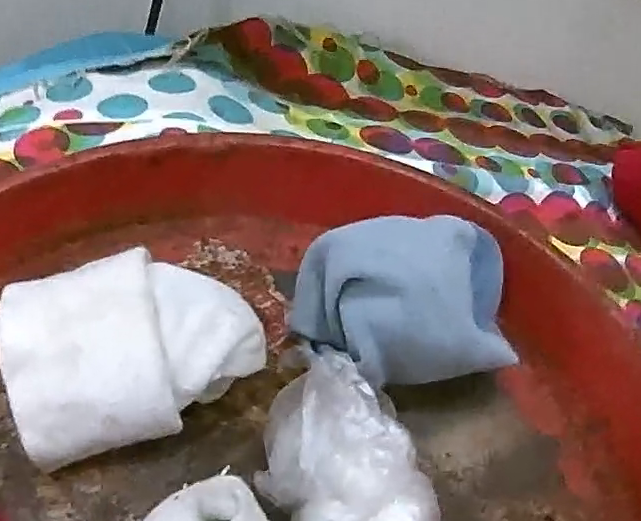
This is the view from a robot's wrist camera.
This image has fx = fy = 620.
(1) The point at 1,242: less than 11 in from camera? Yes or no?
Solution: Yes
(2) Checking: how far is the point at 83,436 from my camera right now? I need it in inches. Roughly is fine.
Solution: 6 in
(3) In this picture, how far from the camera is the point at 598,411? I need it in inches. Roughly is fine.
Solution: 9 in
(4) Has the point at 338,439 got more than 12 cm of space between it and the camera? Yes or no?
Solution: Yes
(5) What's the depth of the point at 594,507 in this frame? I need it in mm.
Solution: 200 mm
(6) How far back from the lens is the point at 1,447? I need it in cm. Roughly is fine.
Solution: 17 cm
